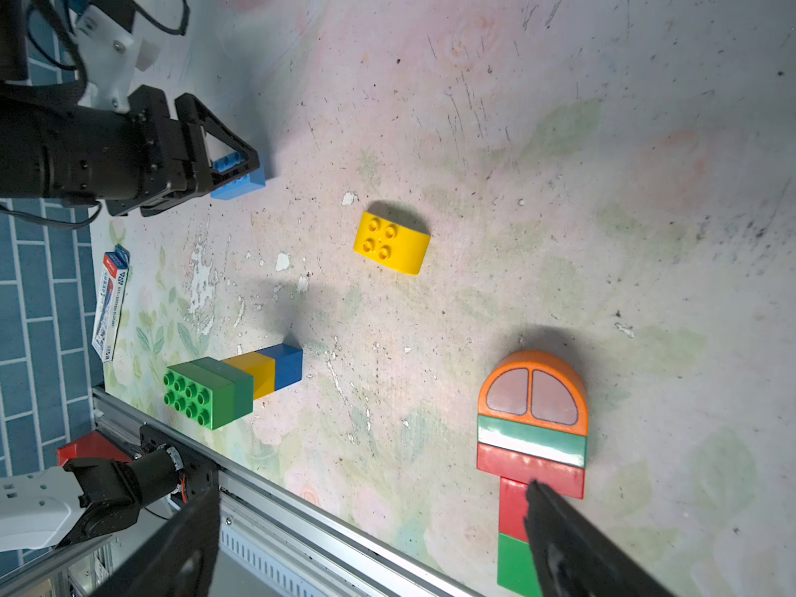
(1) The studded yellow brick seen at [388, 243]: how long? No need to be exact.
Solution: The object referred to as the studded yellow brick seen at [388, 243] is roughly 0.06 m long.
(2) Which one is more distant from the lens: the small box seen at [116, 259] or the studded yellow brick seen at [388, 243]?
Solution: Measured from the camera, the farther of the small box seen at [116, 259] and the studded yellow brick seen at [388, 243] is the small box.
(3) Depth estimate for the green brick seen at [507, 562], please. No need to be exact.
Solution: The depth at the green brick seen at [507, 562] is 0.23 m.
